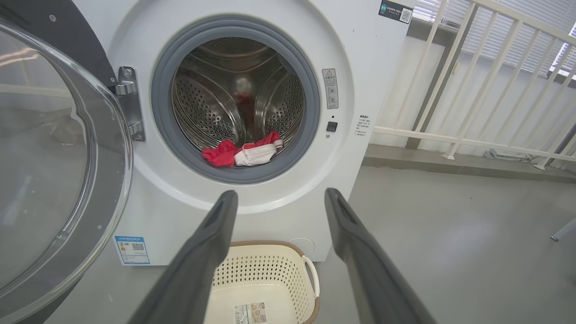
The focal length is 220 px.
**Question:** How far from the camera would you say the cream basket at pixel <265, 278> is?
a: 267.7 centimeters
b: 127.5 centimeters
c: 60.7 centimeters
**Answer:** c

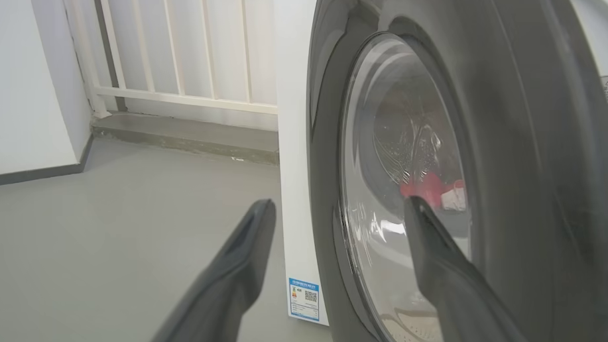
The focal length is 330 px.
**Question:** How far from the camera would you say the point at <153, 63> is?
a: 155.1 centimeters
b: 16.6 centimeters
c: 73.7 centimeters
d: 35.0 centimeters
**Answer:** a

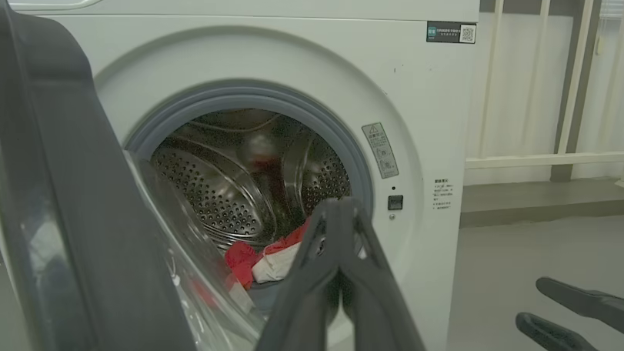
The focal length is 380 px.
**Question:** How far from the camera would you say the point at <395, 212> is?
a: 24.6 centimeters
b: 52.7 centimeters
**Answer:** b

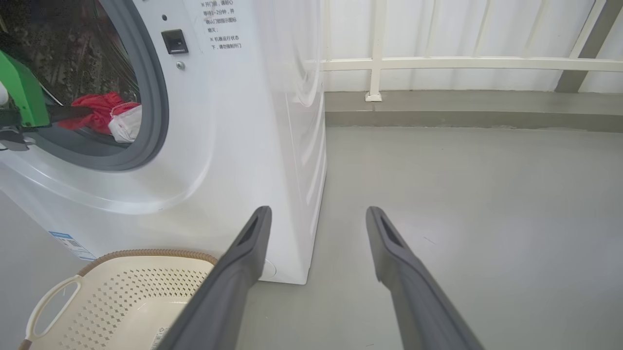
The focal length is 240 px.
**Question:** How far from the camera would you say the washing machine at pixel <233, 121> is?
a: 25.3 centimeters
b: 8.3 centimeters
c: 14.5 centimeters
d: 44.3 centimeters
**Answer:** a

